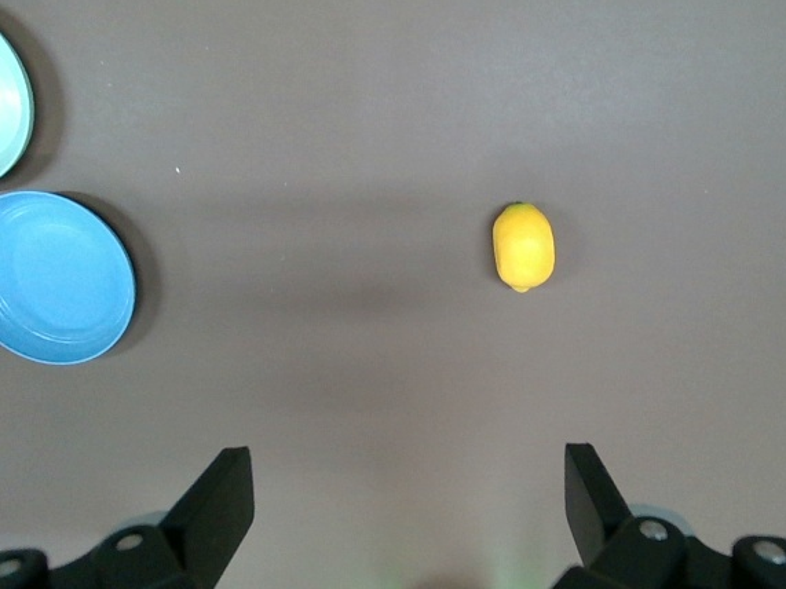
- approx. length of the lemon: 9.1 cm
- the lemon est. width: 5.8 cm
